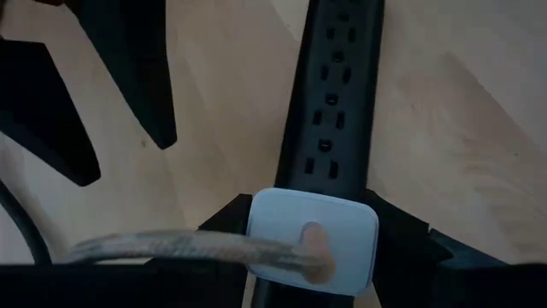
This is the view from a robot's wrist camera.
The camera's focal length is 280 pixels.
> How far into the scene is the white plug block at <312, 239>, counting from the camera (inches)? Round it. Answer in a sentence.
It's 3 inches away.
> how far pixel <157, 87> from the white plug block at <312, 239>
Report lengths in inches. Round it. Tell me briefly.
Somewhere around 3 inches.
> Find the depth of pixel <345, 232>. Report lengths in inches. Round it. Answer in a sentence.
The depth is 3 inches.
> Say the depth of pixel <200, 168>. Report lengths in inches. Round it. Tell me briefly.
8 inches.
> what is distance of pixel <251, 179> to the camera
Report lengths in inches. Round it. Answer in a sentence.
The camera is 8 inches from pixel <251, 179>.
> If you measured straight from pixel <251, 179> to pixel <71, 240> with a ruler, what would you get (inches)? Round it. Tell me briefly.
6 inches or so.
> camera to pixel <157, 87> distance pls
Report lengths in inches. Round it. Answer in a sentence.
That's 4 inches.
